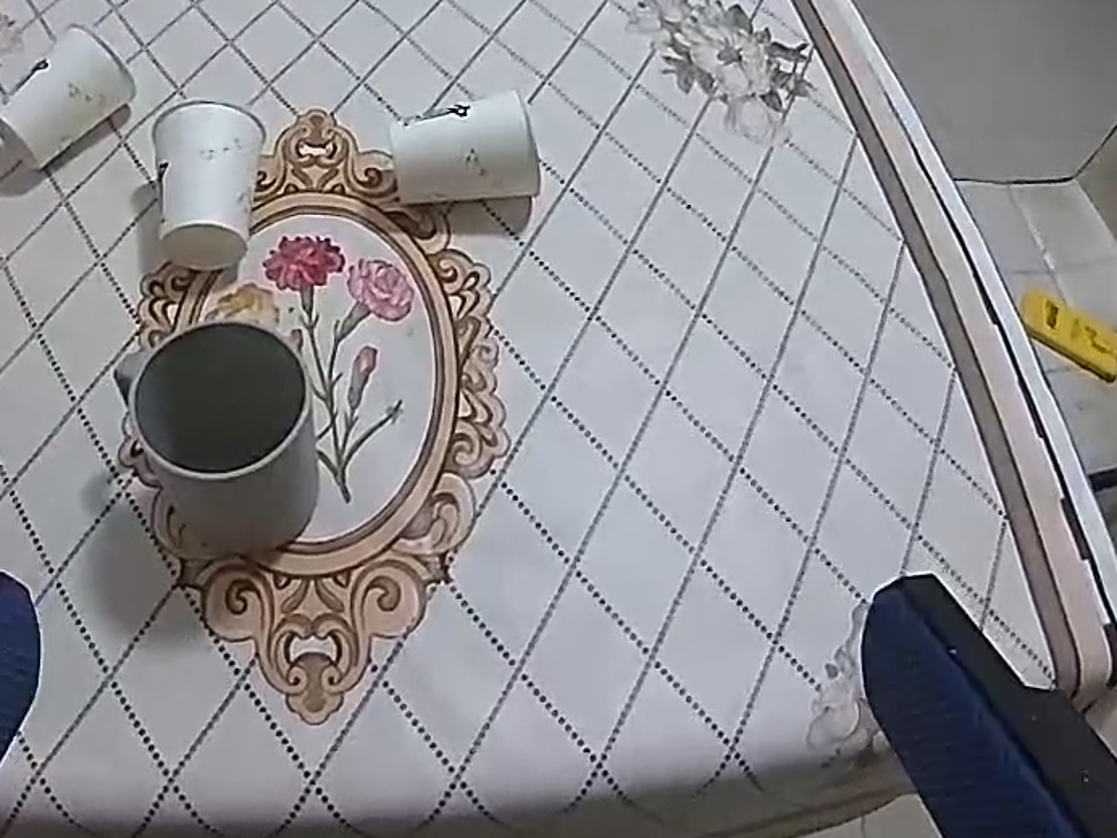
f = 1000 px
Question: What gripper opening do I need for the grey-white mug, in metres? Roughly is fine.
Answer: 0.08 m

Question: How much distance lies between the grey-white mug at (217, 398) and the white paper cup at (209, 142), point to point, in metres? Roughly is fine.
Answer: 0.20 m

Question: Which is farther out, the white diamond-patterned cloth or the grey-white mug?
Answer: The white diamond-patterned cloth

Question: Depth estimate for the white paper cup at (209, 142), please. [metres] Roughly is fine.
Answer: 0.60 m

